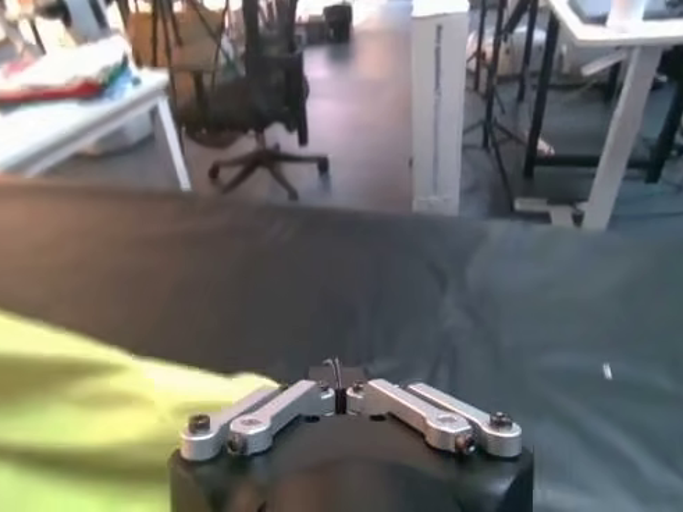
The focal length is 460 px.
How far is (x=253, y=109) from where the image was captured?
5.988 ft

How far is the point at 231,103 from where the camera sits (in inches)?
71.90

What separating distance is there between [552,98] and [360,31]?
2.681m

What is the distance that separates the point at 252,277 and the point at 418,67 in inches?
29.48

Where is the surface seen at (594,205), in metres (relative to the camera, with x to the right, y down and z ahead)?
(0.717, -0.144, 1.347)

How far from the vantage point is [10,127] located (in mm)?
891

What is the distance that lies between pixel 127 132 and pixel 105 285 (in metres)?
2.569

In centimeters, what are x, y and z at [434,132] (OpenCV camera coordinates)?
(21.3, -28.4, 108.0)

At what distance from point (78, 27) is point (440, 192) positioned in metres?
2.380

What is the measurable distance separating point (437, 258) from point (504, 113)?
269.0 centimetres

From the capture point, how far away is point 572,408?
1.006 feet

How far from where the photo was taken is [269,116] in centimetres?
186.6

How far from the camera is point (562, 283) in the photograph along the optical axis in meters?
0.404

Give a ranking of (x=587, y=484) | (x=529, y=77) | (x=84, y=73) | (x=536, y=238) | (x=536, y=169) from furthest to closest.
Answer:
(x=529, y=77)
(x=536, y=169)
(x=84, y=73)
(x=536, y=238)
(x=587, y=484)

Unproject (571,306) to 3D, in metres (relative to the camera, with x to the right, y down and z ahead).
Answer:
(0.185, 0.041, 0.381)

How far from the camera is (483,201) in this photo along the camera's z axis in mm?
1971

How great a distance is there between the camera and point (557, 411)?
30.6 cm

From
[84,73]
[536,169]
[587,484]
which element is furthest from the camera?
[536,169]

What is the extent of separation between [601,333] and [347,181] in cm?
199.7

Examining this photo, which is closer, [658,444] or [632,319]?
[658,444]

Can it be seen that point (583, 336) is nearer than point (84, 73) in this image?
Yes

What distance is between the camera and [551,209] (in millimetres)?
1866

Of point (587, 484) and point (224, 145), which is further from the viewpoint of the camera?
point (224, 145)
